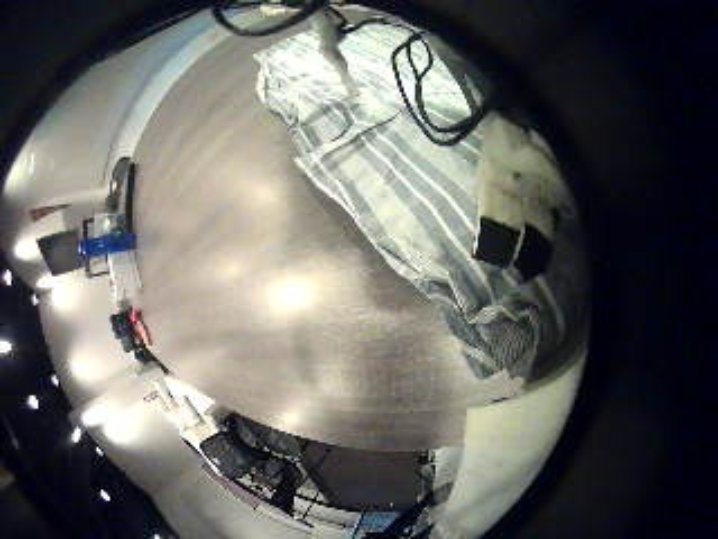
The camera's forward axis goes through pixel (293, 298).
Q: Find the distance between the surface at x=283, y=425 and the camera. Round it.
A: approx. 11 in
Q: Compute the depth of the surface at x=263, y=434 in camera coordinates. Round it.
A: approx. 41 in
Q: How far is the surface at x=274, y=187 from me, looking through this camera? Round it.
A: approx. 7 in
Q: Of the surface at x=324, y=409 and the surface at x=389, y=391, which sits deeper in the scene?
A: the surface at x=324, y=409
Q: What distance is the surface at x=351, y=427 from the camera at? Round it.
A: approx. 8 in
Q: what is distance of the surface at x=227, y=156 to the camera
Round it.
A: approx. 7 in
